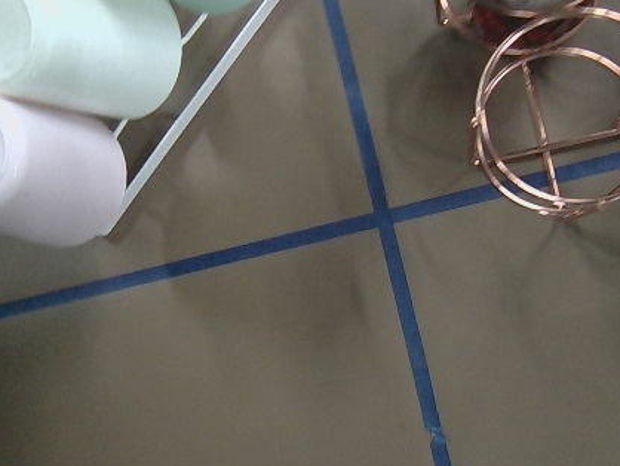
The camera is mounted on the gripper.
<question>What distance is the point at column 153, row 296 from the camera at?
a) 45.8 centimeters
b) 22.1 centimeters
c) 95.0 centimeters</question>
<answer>a)</answer>
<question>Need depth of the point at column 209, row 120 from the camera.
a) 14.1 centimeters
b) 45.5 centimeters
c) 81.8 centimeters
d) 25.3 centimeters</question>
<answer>b)</answer>
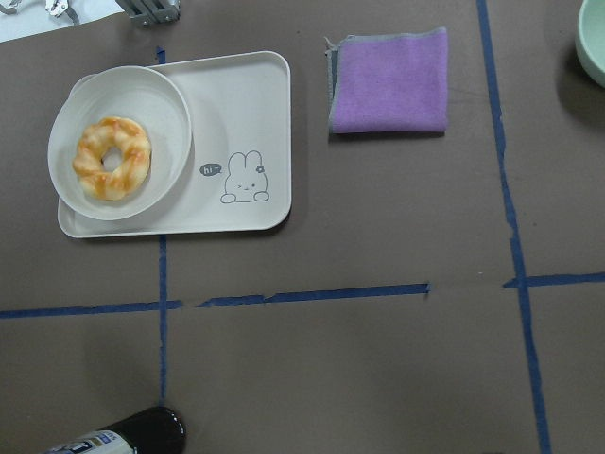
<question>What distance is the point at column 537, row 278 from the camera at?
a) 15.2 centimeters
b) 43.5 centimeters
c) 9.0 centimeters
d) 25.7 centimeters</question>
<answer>b)</answer>
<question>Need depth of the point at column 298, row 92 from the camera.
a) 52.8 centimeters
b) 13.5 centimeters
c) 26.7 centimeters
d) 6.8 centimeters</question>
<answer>a)</answer>
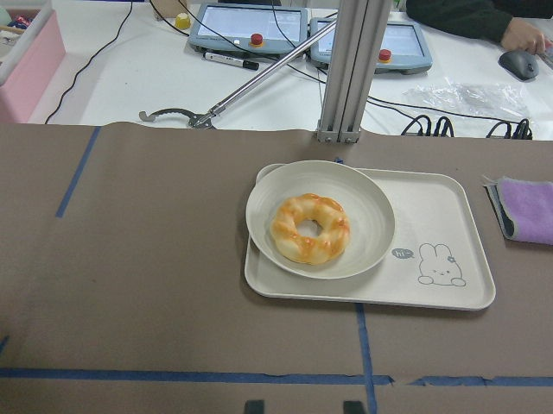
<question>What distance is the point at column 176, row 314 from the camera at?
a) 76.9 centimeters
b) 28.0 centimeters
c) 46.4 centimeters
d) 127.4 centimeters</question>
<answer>c)</answer>
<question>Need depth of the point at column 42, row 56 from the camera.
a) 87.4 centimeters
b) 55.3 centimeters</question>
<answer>a)</answer>
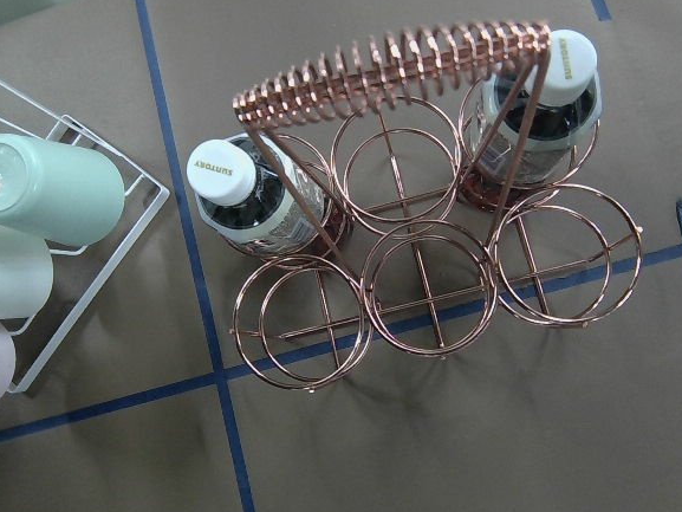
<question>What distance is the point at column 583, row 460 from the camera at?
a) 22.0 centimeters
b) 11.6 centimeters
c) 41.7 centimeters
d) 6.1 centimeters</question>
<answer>c)</answer>
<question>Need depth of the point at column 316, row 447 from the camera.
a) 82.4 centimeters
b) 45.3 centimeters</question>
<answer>b)</answer>
